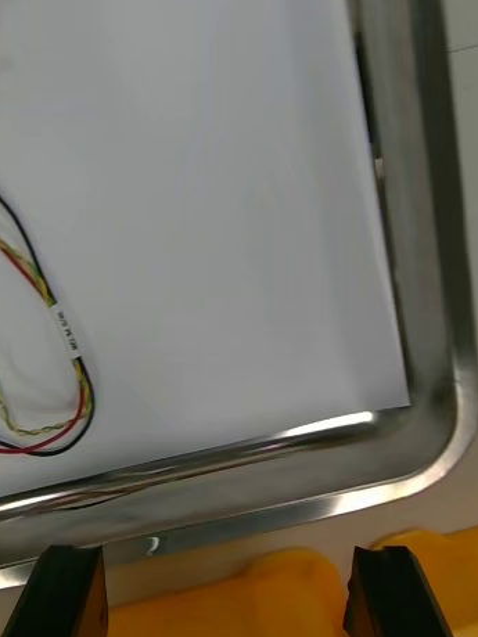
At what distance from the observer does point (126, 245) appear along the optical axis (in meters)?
0.221

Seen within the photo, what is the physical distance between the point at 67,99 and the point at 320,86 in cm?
9.8

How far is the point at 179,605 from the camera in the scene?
265 mm

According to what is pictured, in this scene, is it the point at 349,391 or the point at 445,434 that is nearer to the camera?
the point at 445,434

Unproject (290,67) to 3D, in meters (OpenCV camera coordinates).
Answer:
(0.020, -0.098, 0.208)

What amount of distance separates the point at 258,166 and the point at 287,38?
50 millimetres

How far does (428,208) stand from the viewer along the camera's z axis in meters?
0.204

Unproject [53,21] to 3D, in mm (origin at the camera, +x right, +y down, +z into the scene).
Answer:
(-68, -110, 195)

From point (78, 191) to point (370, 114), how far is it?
12.0 cm

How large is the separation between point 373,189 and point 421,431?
0.346ft

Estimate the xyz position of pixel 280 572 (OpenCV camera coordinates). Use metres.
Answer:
(0.020, 0.123, 0.269)

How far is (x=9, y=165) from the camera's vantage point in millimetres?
208

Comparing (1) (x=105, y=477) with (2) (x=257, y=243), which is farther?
(1) (x=105, y=477)

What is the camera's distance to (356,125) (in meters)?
0.217

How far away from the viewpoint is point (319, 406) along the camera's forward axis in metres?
0.252

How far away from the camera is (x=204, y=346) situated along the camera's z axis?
23.7 cm

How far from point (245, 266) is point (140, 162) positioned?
0.196 ft

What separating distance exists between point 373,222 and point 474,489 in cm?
14.8

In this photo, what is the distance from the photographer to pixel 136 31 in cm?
19.8

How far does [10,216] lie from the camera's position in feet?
0.700
